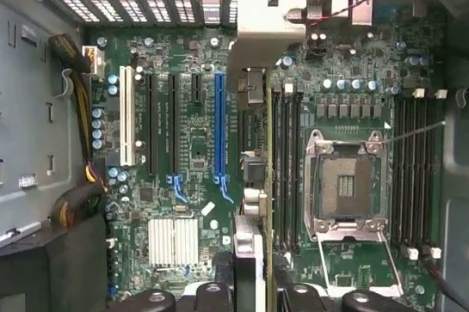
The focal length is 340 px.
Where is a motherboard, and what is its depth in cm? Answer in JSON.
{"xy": [181, 147], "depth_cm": 30.6}
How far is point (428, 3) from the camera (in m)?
0.286
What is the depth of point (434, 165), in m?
0.311
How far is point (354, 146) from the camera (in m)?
0.308
